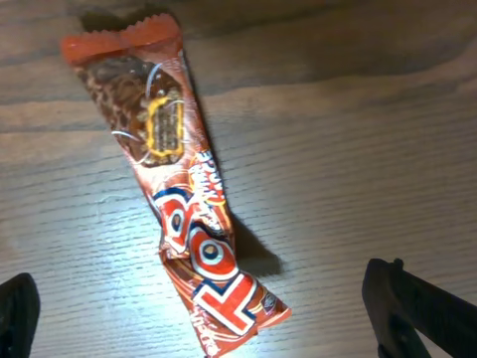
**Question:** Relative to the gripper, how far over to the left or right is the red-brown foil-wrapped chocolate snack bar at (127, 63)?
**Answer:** left: 2.8 centimetres

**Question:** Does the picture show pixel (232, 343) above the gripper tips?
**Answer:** no

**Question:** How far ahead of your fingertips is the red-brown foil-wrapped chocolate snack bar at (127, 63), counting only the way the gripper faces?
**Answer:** 7.3 centimetres

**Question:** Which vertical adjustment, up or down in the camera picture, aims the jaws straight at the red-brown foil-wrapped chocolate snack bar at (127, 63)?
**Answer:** up

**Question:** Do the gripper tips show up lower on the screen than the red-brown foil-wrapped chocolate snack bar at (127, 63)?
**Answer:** yes

